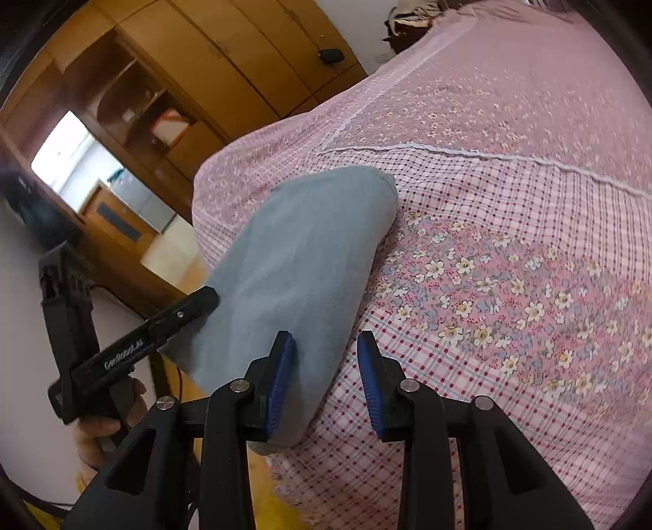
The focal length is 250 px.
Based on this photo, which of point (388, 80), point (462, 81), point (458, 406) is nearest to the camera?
point (458, 406)

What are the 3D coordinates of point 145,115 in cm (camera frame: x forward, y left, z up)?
(115.2, 126.8, 111.5)

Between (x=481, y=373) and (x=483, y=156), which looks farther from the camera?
(x=483, y=156)

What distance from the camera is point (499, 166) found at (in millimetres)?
143

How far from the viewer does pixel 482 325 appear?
0.111m

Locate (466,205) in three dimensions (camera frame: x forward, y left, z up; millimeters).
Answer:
(147, -95, 46)

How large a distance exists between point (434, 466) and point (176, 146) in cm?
182.7

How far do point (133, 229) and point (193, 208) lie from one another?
14.307ft

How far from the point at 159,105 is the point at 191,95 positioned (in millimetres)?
301

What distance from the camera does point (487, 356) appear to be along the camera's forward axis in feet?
0.338

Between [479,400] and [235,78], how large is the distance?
76.12 inches

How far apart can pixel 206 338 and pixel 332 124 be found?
37.1 cm

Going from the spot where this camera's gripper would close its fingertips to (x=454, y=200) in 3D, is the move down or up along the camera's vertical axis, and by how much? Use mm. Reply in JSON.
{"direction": "up", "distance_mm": 88}

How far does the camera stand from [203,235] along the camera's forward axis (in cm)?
28.4

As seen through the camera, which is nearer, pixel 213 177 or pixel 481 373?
pixel 481 373

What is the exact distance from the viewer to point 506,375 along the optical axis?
3.63 inches

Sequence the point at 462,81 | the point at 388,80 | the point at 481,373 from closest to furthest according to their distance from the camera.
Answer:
the point at 481,373
the point at 462,81
the point at 388,80

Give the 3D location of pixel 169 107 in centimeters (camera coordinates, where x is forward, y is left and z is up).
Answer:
(119.4, 107.2, 114.1)

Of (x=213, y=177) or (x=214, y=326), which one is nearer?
(x=214, y=326)

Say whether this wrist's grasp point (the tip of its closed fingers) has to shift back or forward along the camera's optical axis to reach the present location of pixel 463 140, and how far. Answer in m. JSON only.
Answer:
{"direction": "forward", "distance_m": 0.052}

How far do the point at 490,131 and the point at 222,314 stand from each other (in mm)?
279

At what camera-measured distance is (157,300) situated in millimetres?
1455

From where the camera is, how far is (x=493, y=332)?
106 millimetres

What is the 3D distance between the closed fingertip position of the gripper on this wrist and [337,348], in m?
0.013

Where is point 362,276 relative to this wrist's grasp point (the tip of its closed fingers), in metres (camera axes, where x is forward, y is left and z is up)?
(0.020, -0.020, 0.035)

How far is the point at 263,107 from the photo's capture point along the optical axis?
4.786ft

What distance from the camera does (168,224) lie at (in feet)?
11.942
